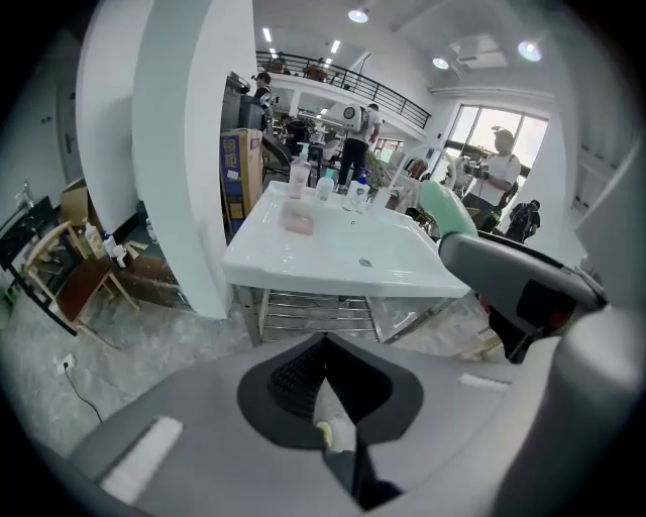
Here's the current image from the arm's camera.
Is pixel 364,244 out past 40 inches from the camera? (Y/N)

N.

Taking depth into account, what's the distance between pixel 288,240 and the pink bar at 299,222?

About 3.7 inches.

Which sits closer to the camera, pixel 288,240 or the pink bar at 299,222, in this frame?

Pixel 288,240.

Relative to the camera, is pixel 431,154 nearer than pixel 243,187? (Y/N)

N.

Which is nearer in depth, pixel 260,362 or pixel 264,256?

Pixel 260,362.

